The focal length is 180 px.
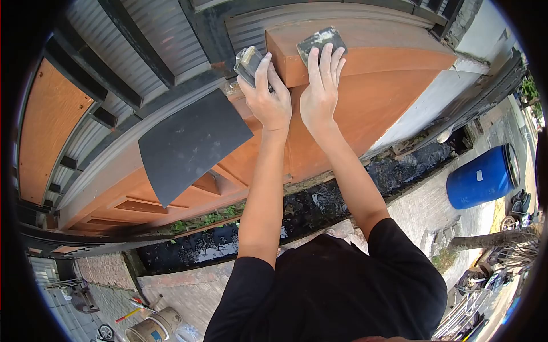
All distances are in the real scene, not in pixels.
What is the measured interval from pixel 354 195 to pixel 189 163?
0.372 metres

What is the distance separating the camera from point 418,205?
131.0 centimetres

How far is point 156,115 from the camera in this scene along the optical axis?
1.115 ft

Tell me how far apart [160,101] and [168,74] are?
63 millimetres

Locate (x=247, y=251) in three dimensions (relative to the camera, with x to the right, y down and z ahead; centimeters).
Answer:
(-6.6, 15.6, 31.1)

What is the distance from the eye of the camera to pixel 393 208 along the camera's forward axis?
1.358 m

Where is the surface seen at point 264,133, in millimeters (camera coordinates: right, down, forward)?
(-34, -79, 362)

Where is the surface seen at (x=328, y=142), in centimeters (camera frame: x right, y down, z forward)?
(9.8, -5.9, 35.0)

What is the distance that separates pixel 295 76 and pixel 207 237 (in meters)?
1.850

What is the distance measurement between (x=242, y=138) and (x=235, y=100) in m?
0.096

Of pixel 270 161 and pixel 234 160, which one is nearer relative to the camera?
pixel 270 161

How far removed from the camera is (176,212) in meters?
1.064

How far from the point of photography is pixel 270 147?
13.46 inches

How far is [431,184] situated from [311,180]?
4.177 feet

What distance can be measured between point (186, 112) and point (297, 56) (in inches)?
11.78

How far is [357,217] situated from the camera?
37.5 centimetres

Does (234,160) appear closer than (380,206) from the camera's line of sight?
No

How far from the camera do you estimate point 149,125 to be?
36.5 centimetres

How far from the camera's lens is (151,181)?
346mm

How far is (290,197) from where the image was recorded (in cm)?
177.4
